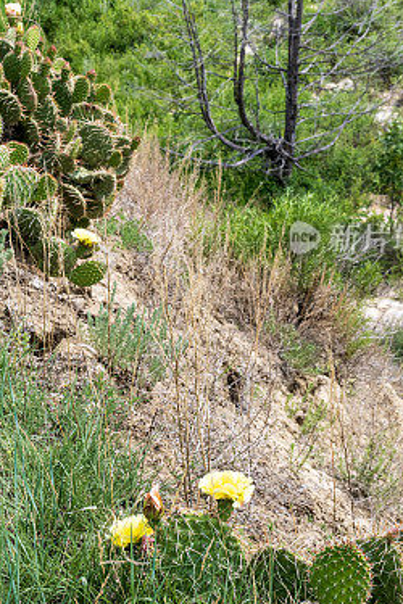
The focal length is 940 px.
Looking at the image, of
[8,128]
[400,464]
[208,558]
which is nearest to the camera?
[208,558]

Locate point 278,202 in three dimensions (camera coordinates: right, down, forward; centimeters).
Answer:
(50, -66, 625)

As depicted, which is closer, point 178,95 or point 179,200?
point 179,200

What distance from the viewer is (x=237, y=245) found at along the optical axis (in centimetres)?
557

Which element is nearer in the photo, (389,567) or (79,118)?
(389,567)

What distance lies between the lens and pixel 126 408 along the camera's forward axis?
11.2ft

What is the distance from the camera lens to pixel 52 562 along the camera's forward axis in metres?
2.64

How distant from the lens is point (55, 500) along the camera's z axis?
9.12ft

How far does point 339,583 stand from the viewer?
2.56m

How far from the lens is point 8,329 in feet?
12.2

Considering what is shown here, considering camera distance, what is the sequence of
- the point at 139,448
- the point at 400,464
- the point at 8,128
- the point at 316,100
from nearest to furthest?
the point at 139,448 < the point at 400,464 < the point at 8,128 < the point at 316,100

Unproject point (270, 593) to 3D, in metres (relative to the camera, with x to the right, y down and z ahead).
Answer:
(0.18, 0.78, 2.62)

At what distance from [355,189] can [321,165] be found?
0.37 m

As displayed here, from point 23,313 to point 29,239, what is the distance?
57 centimetres

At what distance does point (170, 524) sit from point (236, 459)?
2.03 ft

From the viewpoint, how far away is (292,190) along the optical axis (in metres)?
6.73

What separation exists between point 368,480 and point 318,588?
1113 mm

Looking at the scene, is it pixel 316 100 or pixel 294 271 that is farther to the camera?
pixel 316 100

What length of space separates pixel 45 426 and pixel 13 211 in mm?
1298

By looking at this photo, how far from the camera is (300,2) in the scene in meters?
6.47

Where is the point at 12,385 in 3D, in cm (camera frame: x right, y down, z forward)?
(-64, 28, 315)

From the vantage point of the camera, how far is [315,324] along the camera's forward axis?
506cm

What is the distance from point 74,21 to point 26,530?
6.14m
